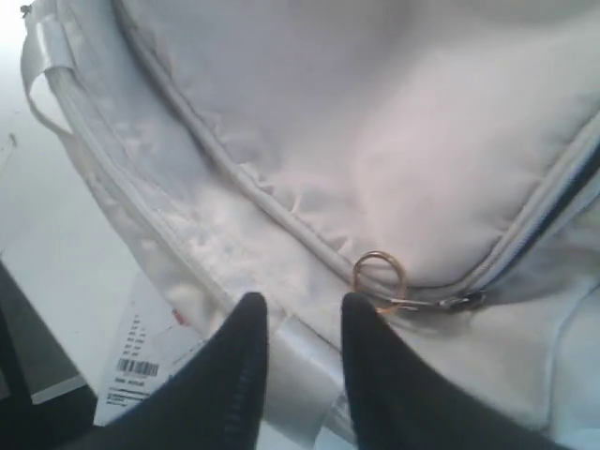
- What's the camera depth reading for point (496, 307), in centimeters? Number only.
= 19.8
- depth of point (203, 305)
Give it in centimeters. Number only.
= 23.3
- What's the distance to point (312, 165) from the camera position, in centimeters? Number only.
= 29.7
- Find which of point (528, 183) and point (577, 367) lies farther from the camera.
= point (528, 183)
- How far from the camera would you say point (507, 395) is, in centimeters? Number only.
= 17.9
